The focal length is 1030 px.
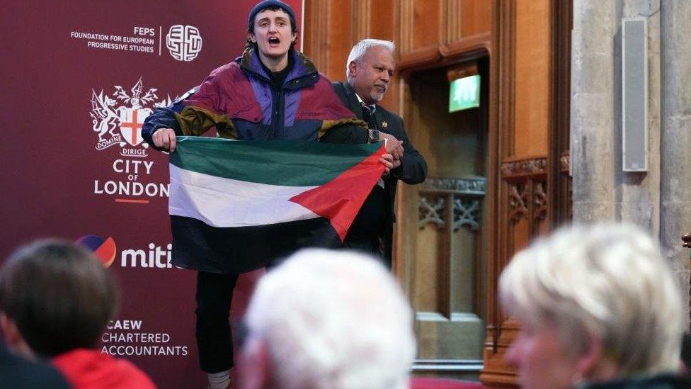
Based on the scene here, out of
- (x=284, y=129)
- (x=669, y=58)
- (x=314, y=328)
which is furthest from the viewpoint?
(x=669, y=58)

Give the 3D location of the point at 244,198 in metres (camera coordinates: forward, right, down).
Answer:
(4.07, -0.40, 0.02)

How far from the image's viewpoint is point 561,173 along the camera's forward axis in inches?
232

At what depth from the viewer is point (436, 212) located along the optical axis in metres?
7.67

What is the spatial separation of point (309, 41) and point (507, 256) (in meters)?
2.35

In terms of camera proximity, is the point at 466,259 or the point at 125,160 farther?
the point at 466,259

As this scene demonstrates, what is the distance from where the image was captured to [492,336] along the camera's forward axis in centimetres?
641

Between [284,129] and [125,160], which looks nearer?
[284,129]

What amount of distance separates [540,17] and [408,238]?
1.99 m

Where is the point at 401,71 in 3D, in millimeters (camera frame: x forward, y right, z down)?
(7391, 403, -882)

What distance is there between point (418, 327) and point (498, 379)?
4.77ft

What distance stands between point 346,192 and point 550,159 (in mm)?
2219

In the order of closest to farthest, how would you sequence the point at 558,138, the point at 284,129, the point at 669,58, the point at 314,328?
the point at 314,328
the point at 284,129
the point at 669,58
the point at 558,138

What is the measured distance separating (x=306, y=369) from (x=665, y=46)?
430 centimetres

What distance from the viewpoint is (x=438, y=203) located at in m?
7.69

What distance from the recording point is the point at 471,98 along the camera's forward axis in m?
7.16

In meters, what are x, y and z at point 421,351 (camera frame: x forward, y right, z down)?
(7.57, 0.56, 1.15)

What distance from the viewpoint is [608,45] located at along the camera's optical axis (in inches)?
200

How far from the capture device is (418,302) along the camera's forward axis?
7699mm

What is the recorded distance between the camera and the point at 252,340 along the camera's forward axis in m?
1.13

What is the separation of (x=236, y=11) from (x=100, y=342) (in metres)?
1.80

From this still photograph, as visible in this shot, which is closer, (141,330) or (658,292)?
(658,292)

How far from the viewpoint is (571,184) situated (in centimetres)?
578
